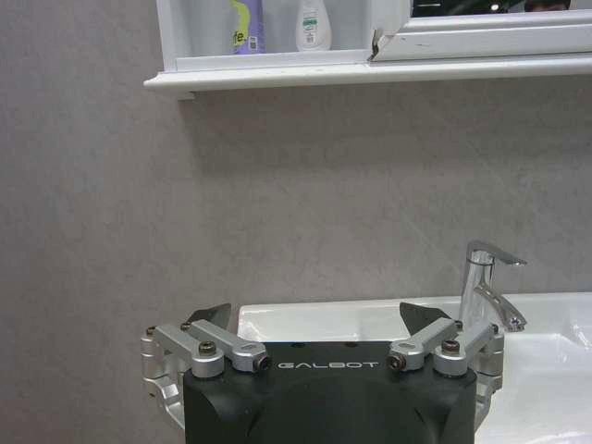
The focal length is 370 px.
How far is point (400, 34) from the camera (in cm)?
45.0
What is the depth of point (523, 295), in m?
0.643
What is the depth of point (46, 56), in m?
0.563
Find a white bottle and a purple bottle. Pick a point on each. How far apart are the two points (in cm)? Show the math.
White bottle: at (313, 27), depth ~ 47.5 cm
Purple bottle: at (250, 31), depth ~ 49.0 cm
Gap across the image ~ 8.4 cm
Depth gap = 49.0 - 47.5 = 1.5 cm
Straight-line distance = sqrt(gap across the image**2 + depth gap**2) = sqrt(8.4**2 + 1.5**2) = 8.5 cm
